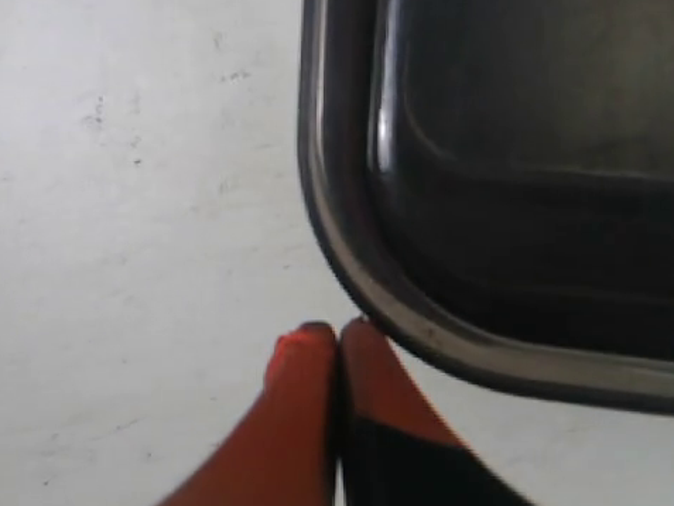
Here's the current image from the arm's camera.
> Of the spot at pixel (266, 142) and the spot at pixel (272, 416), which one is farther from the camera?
spot at pixel (266, 142)
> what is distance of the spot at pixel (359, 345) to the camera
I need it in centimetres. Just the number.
10.7
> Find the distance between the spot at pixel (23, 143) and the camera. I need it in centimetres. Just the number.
18.1
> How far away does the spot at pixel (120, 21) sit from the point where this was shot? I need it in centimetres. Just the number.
16.8
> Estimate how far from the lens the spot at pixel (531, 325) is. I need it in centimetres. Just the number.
19.0
